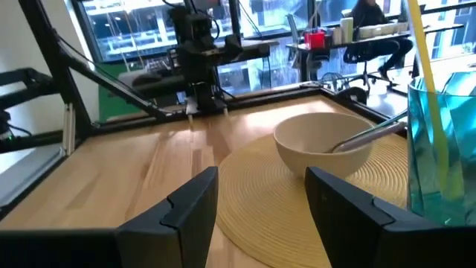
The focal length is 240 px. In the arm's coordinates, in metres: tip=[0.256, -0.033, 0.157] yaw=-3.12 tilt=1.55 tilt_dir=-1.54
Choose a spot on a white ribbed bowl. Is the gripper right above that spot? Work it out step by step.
White ribbed bowl: at (322, 143)
Spot straight below the gripper: below the picture
Offset right in the picture ≈ 0.112 m
Offset up in the picture ≈ 0.298 m
Picture right, in the arm's axes = (cos(yaw), sin(yaw)) = (cos(-3.12), sin(-3.12)) = (-1.000, -0.022)
Picture up, in the arm's axes = (-sin(yaw), cos(yaw)) = (0.022, -1.000)
Move = offset right * picture right + offset up * picture up = 0.112 * (-1.000, -0.022) + 0.298 * (0.022, -1.000) = (-0.105, -0.300) m
Target = tip + move = (0.256, -0.033) + (-0.105, -0.300) = (0.151, -0.333) m
Length of the move = sqrt((-0.105)^2 + (-0.300)^2) = 0.318 m
Lined up (within 0.02 m)? 0.318 >= 0.02, so no
